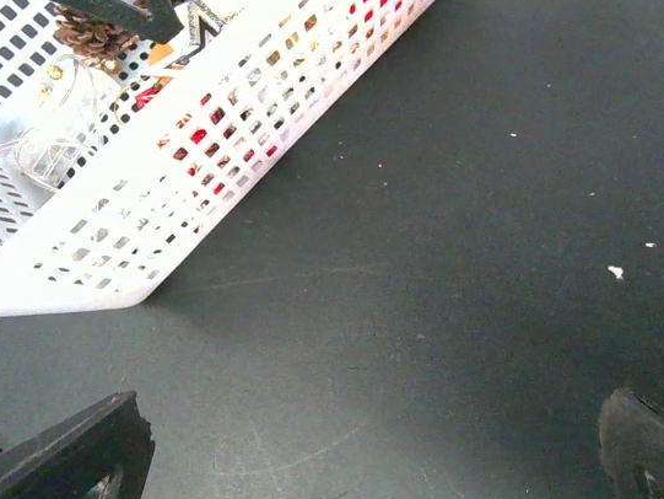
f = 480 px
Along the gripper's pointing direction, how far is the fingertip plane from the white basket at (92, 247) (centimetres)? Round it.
Approx. 9 cm.
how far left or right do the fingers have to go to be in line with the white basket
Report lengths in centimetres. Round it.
Left by 11 cm.
